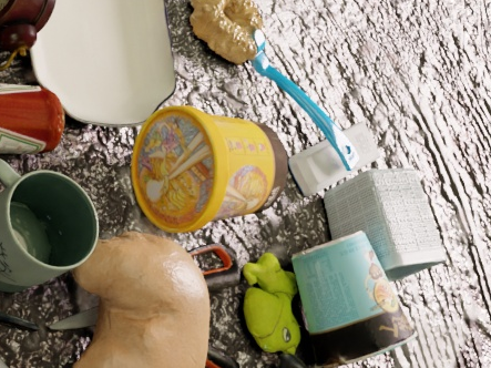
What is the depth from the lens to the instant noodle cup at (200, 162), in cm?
98.3
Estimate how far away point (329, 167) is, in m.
1.124
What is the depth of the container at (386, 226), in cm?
110.8
